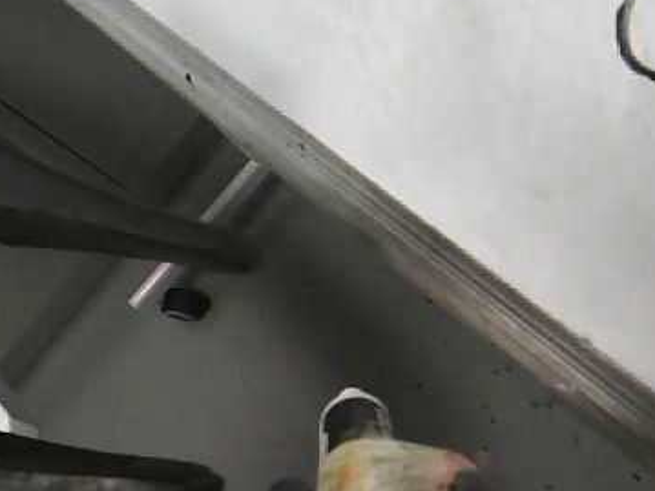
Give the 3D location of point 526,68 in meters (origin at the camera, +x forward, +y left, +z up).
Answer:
(0.226, -0.050, 0.044)

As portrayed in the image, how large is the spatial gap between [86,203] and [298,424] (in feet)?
3.80

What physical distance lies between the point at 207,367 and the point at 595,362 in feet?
3.95

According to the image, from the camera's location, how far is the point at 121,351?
58.49 inches

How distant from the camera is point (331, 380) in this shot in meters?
1.29

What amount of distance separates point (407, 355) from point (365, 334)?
0.246 ft

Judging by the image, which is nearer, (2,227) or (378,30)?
(2,227)

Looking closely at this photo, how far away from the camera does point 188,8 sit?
13.17 inches

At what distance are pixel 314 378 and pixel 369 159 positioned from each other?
104.6cm

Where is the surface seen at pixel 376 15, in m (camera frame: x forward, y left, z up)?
(0.260, -0.014, 0.065)

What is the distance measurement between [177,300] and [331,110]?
118.9 centimetres

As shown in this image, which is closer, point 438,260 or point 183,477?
point 183,477

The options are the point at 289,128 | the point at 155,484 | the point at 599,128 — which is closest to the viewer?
the point at 155,484

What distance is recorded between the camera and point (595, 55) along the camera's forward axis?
211mm

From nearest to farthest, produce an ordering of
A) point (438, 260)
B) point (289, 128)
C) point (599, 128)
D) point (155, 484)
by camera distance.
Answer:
point (155, 484) < point (599, 128) < point (438, 260) < point (289, 128)

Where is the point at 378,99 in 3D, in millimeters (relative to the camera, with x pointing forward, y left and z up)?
(269, -15, 43)

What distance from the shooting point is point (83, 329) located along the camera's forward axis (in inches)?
60.83

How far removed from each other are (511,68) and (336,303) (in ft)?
3.62

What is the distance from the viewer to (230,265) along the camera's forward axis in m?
0.17

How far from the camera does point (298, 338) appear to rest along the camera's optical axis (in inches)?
52.62

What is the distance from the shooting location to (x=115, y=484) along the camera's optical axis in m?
0.17

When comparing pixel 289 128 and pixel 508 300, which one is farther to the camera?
pixel 289 128

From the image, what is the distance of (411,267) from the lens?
0.27 meters
